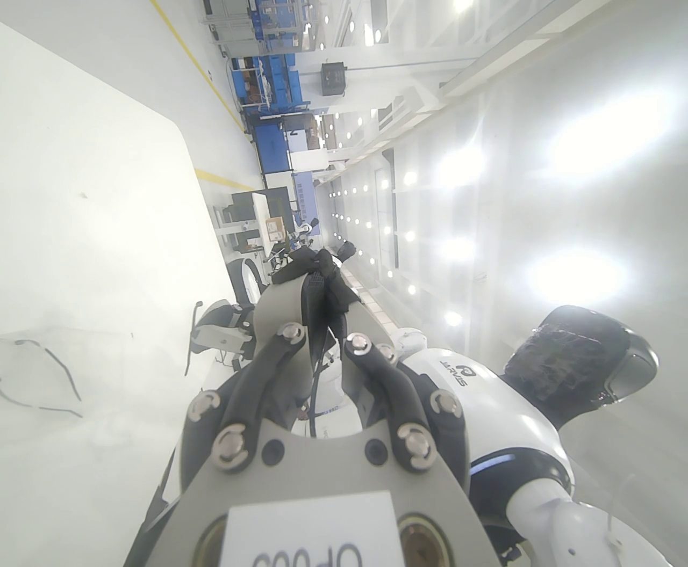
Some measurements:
| 3D dist the point at x=80, y=522 to the point at x=188, y=157 (inches) | 30 |
| the point at x=97, y=365 distance from the point at x=615, y=137 (inches) | 157 |
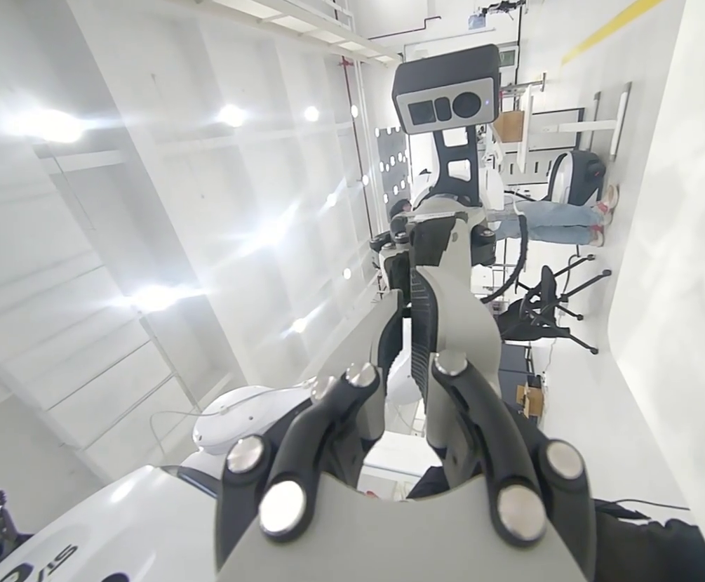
| 3D dist the point at x=146, y=37 to the point at x=570, y=239 (inches) | 197 |
| the point at x=563, y=28 distance from the point at x=117, y=535 (inches) | 209 |
